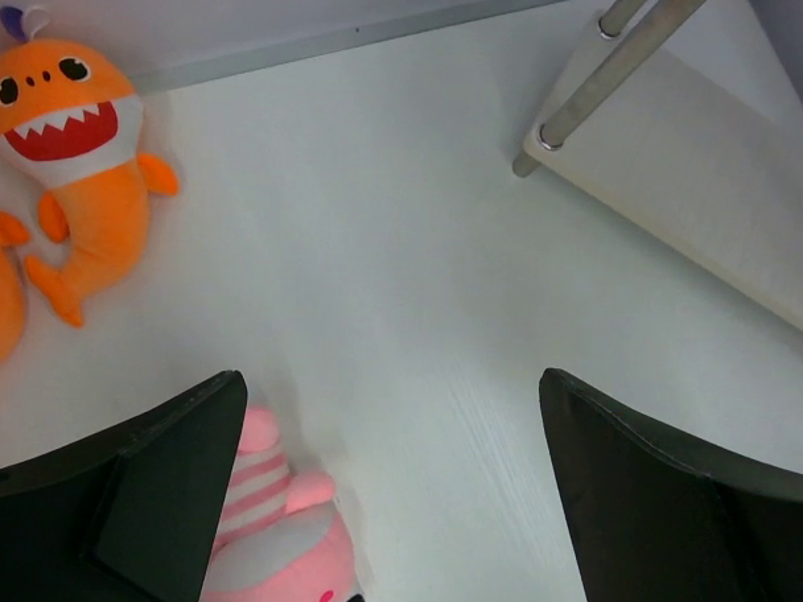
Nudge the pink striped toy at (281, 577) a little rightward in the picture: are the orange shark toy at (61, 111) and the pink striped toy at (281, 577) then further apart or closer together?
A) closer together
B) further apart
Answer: B
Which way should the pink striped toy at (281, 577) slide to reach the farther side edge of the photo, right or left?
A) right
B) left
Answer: A
